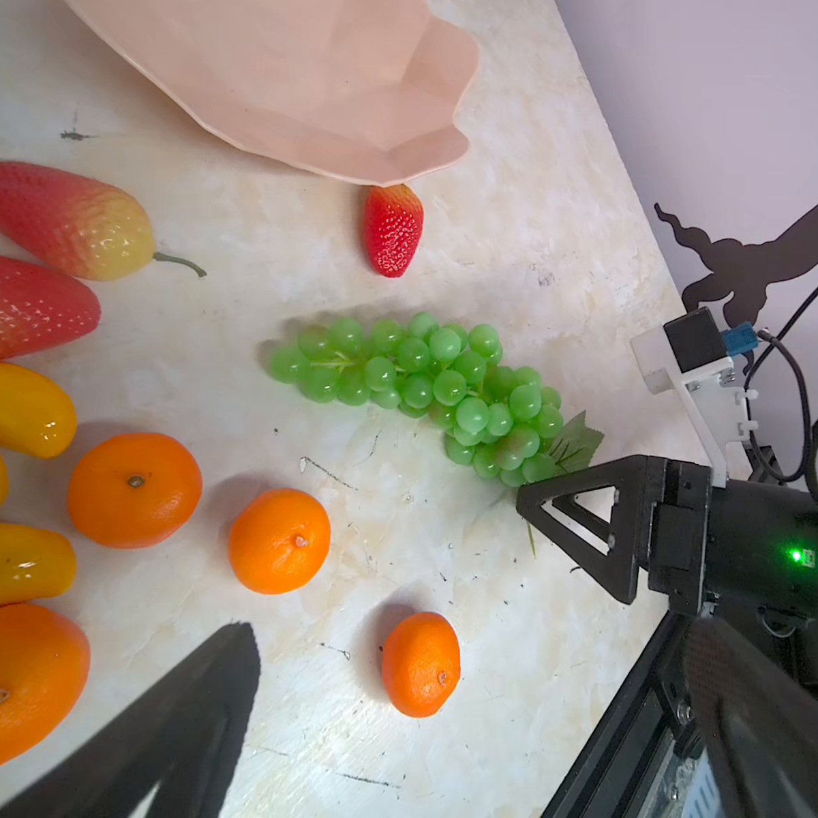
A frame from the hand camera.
Question: Is the fruit bowl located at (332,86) or the small strawberry located at (395,214) nearer my end effector?
Answer: the small strawberry

